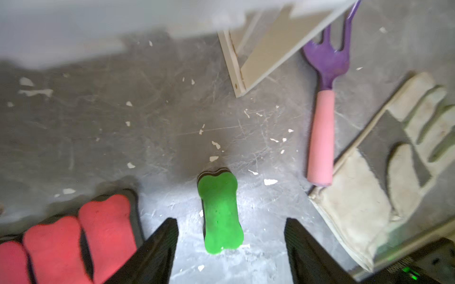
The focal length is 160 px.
how far ahead of the gripper tips is the outermost red eraser near (103, 216) along its axis
(A) 0.063 m (B) 0.043 m (C) 0.092 m (D) 0.029 m
-> D
is it lined up with the green eraser near (217, 186) within 0.01 m or not
(A) No (B) Yes
-> A
In the left-right direction, how far is the outermost red eraser near (103, 216) from the fingers?
(A) 0.106 m right (B) 0.106 m left
-> B
How far to the left or right of where the gripper is pointing is the pink handle near (320, 173)?
(A) 0.103 m left (B) 0.103 m right
-> B
In the direction the gripper is pointing, how far off is the pink handle near (320, 173)?
(A) 0.126 m (B) 0.079 m
-> B
